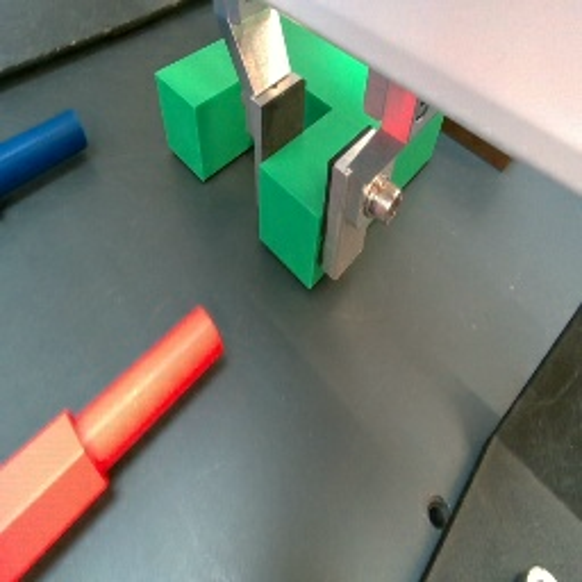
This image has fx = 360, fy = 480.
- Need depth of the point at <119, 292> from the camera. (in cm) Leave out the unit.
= 14.3
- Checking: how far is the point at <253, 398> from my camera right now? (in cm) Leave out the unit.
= 12.5
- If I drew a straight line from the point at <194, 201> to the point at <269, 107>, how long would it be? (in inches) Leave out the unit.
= 2.3
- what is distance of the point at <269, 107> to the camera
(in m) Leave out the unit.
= 0.130
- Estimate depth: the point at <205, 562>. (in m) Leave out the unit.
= 0.101
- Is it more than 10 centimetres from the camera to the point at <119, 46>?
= yes
